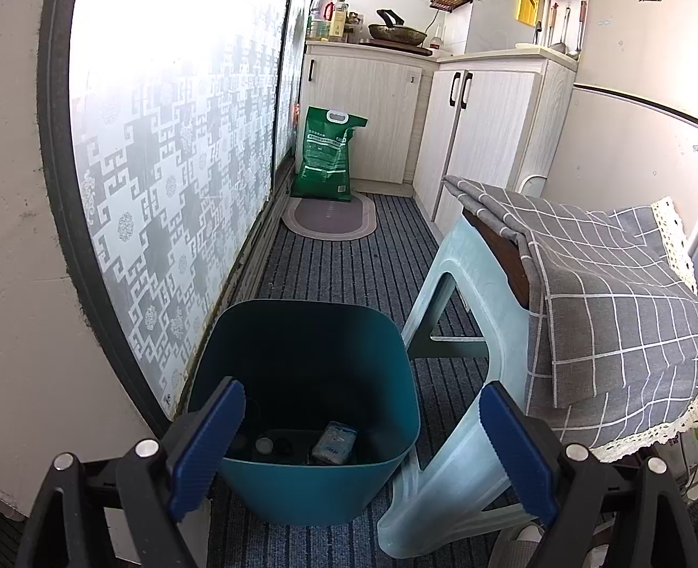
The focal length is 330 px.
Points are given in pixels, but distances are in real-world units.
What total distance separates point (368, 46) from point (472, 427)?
4.806ft

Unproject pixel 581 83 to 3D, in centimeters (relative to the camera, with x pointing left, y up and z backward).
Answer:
(-47.2, 42.0, -44.8)

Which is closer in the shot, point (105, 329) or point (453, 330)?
point (105, 329)

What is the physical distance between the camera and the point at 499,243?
24.8 centimetres

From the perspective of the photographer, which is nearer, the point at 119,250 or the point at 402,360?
the point at 119,250

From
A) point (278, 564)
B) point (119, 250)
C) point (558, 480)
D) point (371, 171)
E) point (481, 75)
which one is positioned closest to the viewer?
point (558, 480)

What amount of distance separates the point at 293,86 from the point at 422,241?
3.272 feet

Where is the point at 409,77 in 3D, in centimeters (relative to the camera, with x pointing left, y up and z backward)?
(-26.2, 92.2, -123.0)

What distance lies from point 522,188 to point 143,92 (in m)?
0.745

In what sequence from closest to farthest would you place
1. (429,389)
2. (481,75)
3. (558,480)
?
1. (558,480)
2. (429,389)
3. (481,75)

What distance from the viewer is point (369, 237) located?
3.875 feet

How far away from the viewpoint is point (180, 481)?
0.060 meters

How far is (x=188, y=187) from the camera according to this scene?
404mm

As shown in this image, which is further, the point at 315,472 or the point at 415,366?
the point at 415,366

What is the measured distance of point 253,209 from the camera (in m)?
0.839

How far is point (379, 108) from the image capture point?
1.321 meters

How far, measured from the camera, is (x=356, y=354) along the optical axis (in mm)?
445

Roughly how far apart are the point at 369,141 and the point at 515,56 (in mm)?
892

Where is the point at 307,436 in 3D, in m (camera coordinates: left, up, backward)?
(0.074, -0.266, -0.525)

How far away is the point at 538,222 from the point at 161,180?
42.0cm

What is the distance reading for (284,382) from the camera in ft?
1.549

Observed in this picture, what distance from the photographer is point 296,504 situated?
30.1cm

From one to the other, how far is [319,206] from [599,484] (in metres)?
1.371
